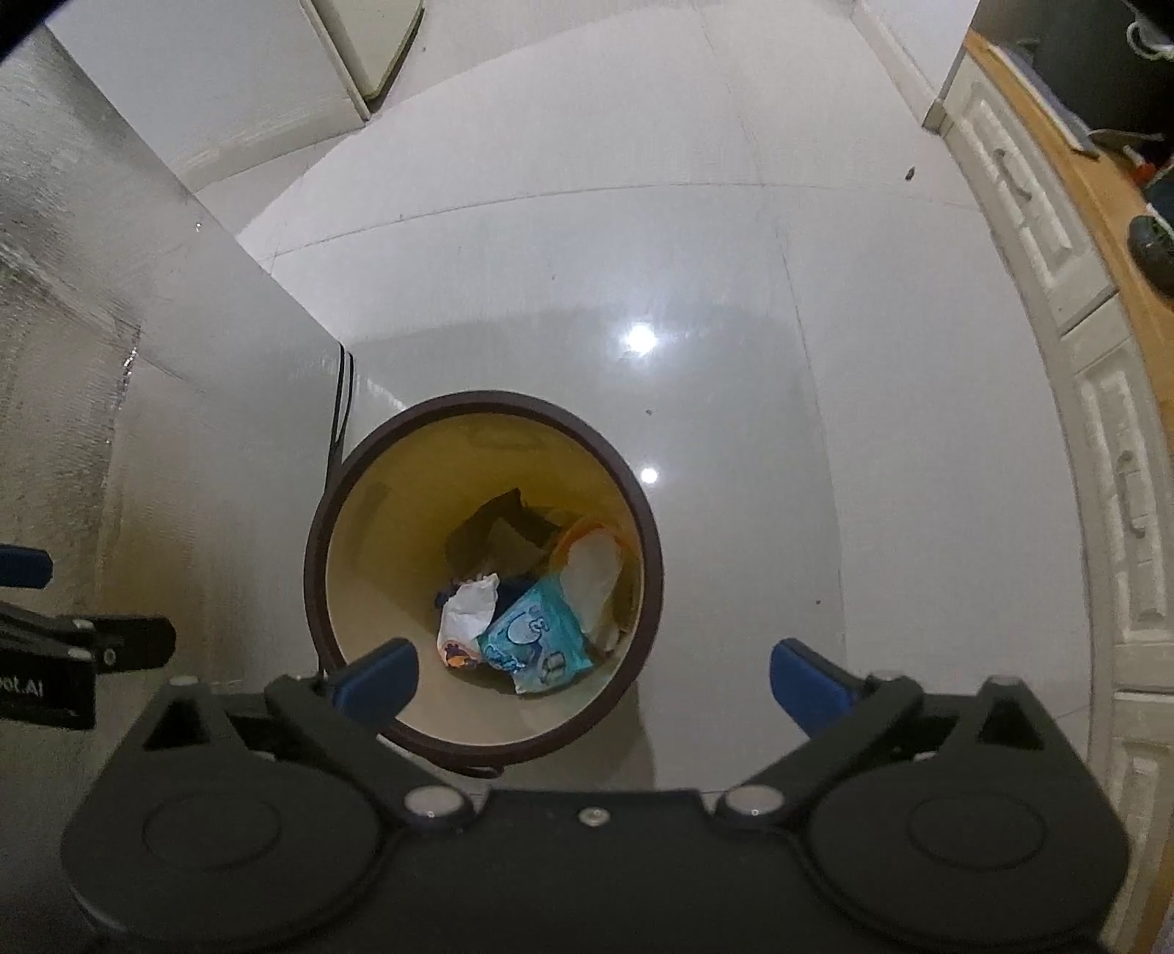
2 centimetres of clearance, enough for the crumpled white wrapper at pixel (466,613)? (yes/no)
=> no
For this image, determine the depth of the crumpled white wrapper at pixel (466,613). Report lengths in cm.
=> 47.1 centimetres
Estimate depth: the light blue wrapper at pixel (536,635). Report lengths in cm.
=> 46.7 centimetres
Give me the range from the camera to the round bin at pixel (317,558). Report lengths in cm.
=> 35.7 centimetres
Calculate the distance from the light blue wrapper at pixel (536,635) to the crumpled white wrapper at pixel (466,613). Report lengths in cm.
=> 6.5 centimetres
